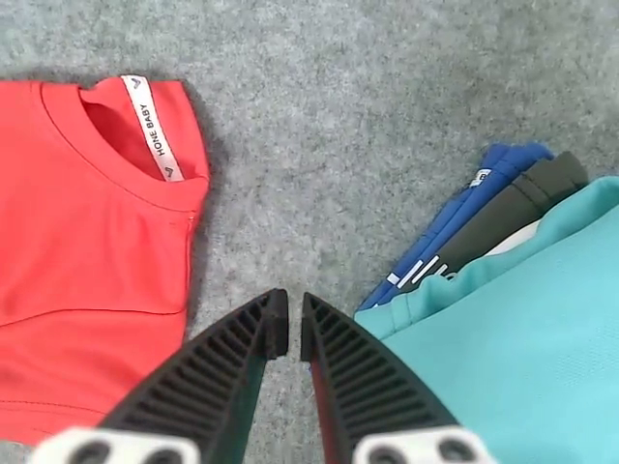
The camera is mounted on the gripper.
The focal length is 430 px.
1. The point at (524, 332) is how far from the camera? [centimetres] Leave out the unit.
17.6
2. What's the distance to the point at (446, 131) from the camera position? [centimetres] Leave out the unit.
23.6
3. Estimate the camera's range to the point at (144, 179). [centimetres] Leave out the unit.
21.4
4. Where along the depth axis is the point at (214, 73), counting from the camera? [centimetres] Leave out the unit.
22.4
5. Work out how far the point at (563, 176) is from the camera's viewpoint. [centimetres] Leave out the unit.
20.1
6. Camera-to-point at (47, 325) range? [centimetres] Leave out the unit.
23.6
